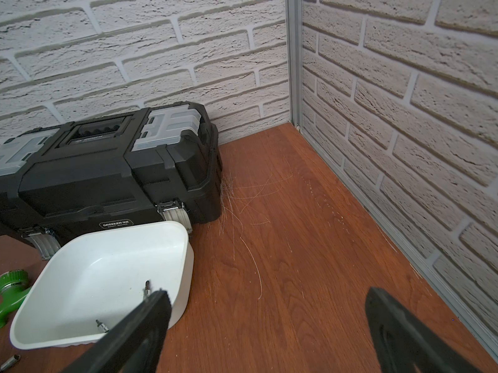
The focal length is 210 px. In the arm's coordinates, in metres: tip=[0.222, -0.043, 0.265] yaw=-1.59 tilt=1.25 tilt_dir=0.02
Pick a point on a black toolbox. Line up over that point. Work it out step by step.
Black toolbox: pixel (72, 179)
Where the gripper would land: (292, 371)
Offset right in the image ≈ -0.329 m
Offset up in the image ≈ 0.204 m
Image right, in the arm's axes = (cos(yaw), sin(yaw)) = (cos(-1.59), sin(-1.59)) = (-0.019, -1.000)
Image up, in the arm's axes = (-sin(yaw), cos(yaw)) = (1.000, -0.019)
Move = offset right × image right + offset up × image up = -0.329 × (-0.019, -1.000) + 0.204 × (1.000, -0.019) = (0.210, 0.325) m
Target = tip + move = (0.222, -0.043) + (0.210, 0.325) = (0.432, 0.282) m
Distance to move = √(0.210² + 0.325²) = 0.387 m
Lined up before moving (within 0.02 m)? 0.387 ≥ 0.02, so no
